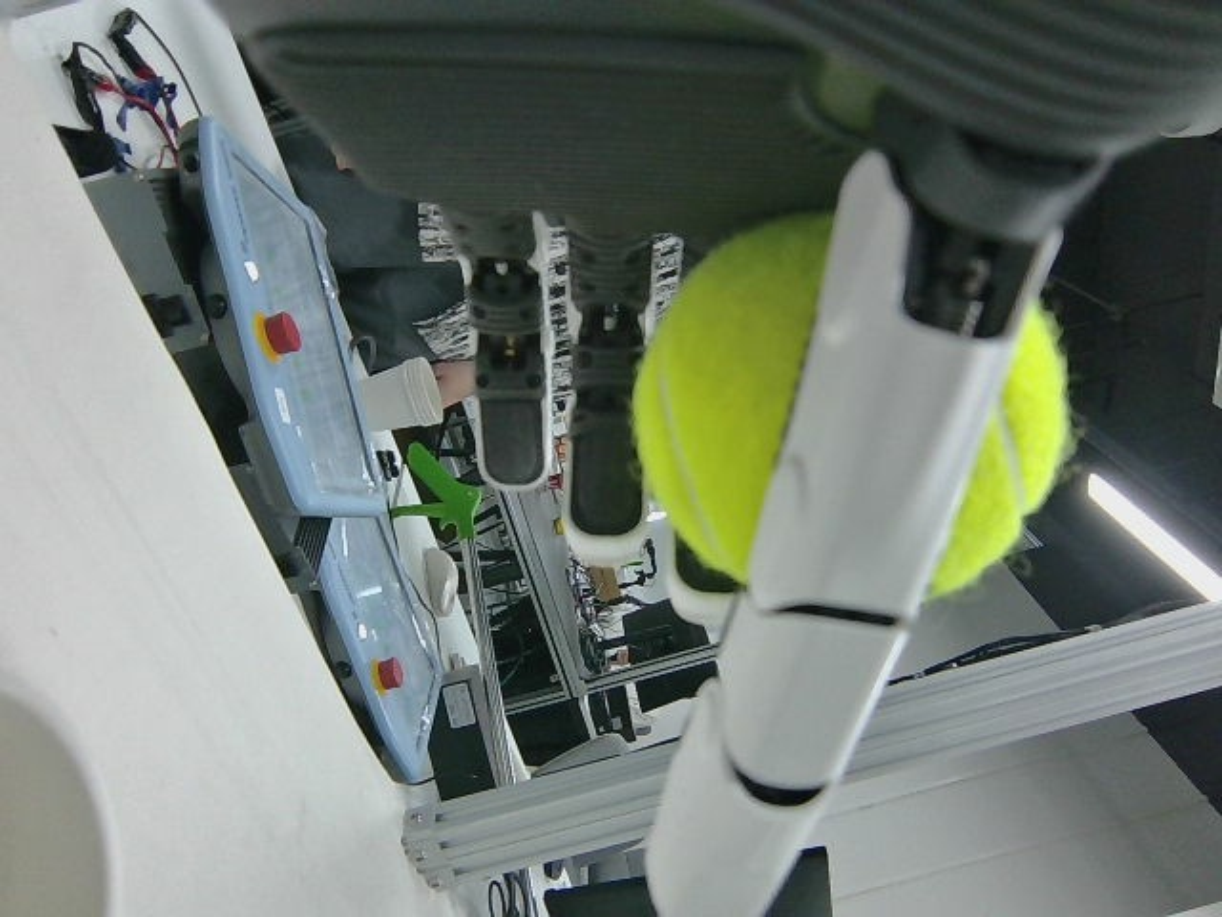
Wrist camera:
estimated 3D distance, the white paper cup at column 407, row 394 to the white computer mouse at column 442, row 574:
394 mm
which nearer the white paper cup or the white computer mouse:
the white paper cup
